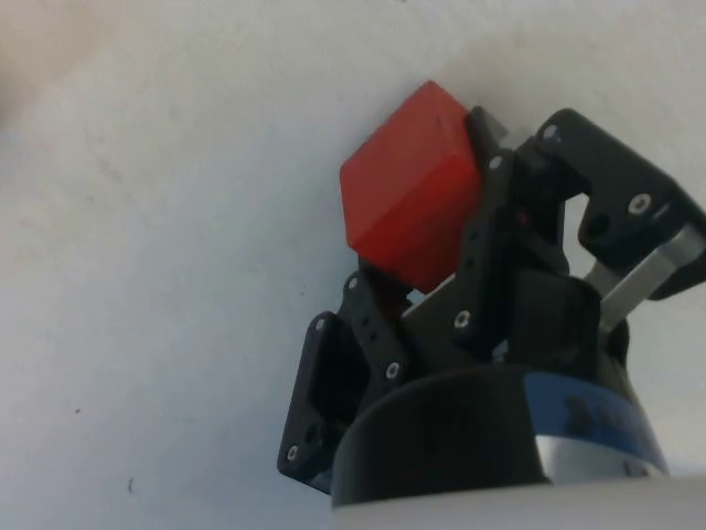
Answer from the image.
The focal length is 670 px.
Q: Depth of the surface at column 670, row 138 from the viewer, in centimetres? Just the number.
A: 28.5
Q: Depth of the surface at column 651, row 30 from the viewer, in centimetres? Just the number.
A: 25.4
Q: Depth of the surface at column 162, row 361 from the viewer, in centimetres? Just the number.
A: 35.6
Q: Depth of the surface at column 607, row 129 from the viewer, in centimetres? Just the number.
A: 28.1
Q: Depth of the surface at column 126, row 309 from the viewer, in centimetres? Just the number.
A: 32.9
Q: Depth of the surface at column 14, row 230 from the viewer, in centimetres? Just the number.
A: 29.4
Q: What is the distance between the surface at column 651, row 30 and the surface at column 607, row 129, measured point to point, in centimetres? Just the number.
A: 4.2
Q: Could you check if the surface at column 381, row 89 is closer to the camera than 14cm? Reply YES or NO.
A: NO.
